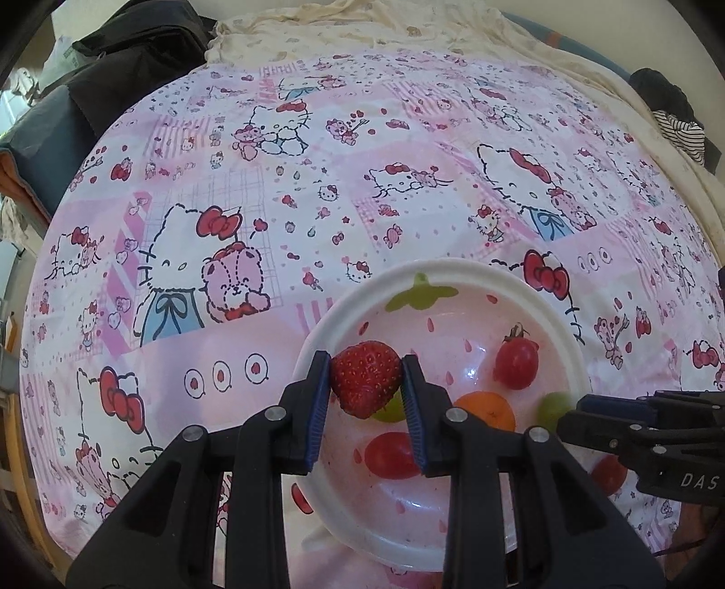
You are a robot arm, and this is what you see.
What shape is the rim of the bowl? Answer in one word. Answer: Round
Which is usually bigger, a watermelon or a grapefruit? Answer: A watermelon is usually much bigger than a grapefruit.
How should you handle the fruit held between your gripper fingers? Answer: Hold it with a light, steady grip so that its soft flesh doesn't get crushed.
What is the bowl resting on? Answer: The bowl is resting on a table covered with a Hello Kitty patterned cloth.
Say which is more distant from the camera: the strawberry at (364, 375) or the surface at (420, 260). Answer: the surface at (420, 260)
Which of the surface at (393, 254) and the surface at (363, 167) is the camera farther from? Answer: the surface at (363, 167)
